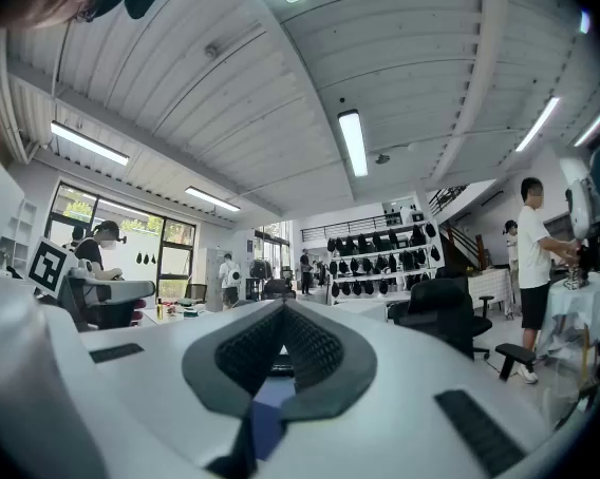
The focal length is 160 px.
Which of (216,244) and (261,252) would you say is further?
(261,252)

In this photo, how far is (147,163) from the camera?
72.43 inches

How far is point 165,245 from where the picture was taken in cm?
343.6

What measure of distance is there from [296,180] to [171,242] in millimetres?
3729

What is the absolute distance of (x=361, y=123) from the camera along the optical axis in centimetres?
169.9

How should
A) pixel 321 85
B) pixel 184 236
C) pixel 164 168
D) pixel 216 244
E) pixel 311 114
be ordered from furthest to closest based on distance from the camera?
pixel 216 244, pixel 184 236, pixel 164 168, pixel 311 114, pixel 321 85

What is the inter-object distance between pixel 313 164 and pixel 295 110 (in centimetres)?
108.0

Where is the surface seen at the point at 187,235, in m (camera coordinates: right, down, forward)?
(-3.304, -0.053, 4.073)

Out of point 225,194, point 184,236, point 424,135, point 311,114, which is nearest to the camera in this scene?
point 311,114

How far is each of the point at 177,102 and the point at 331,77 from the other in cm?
165.5

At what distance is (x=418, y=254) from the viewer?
255.3 cm

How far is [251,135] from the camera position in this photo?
1775 mm

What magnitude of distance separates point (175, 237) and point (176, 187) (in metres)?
1.716

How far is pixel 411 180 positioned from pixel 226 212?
4914 mm

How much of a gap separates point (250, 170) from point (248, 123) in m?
0.989

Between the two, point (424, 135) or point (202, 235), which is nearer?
point (424, 135)

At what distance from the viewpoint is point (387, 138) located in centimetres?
193.9

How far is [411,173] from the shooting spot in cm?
284.2

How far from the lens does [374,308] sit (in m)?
2.121

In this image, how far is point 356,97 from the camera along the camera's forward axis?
1.325m

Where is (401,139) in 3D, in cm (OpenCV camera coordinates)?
(157.5, -145.8, 194.4)

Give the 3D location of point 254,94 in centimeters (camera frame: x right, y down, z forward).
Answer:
(-44.7, -148.4, 121.4)
